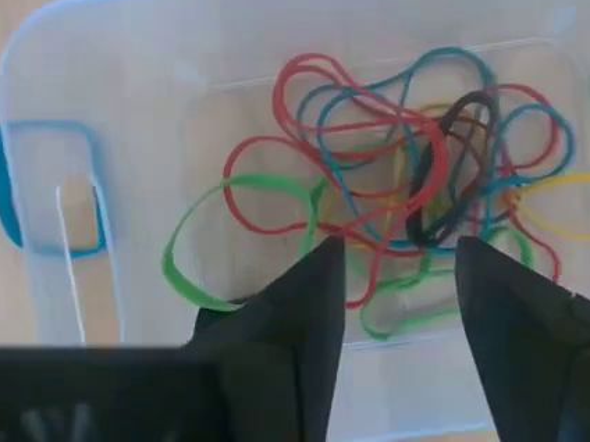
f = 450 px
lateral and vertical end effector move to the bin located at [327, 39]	2.1 centimetres left / 4.9 centimetres up
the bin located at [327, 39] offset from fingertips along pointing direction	10.3 centimetres
